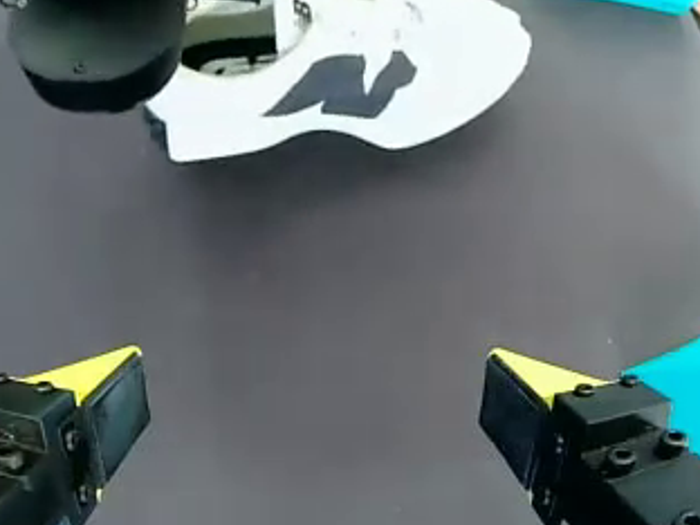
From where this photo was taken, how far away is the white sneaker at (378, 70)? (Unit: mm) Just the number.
282
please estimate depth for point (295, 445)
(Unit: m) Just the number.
0.318
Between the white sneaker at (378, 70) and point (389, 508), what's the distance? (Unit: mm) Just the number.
308
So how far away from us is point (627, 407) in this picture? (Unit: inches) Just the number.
2.9
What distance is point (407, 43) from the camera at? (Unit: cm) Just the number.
28.7
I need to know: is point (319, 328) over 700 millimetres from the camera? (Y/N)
N
